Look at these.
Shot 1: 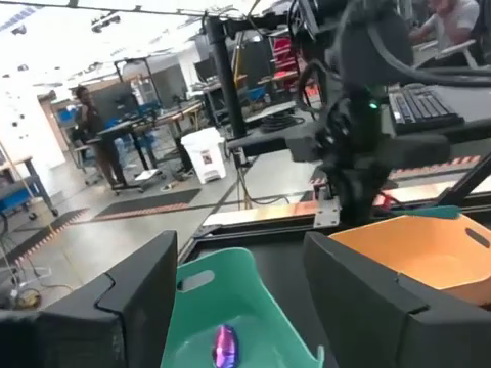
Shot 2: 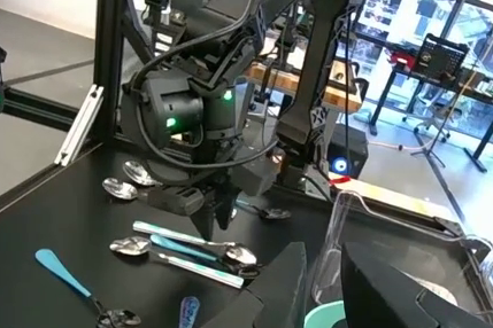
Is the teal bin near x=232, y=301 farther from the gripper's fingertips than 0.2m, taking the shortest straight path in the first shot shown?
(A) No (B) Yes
B
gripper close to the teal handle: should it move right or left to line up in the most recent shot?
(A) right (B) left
B
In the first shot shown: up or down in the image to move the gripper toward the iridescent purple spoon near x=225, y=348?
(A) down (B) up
A
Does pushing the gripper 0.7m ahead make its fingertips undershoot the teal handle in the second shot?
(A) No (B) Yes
A
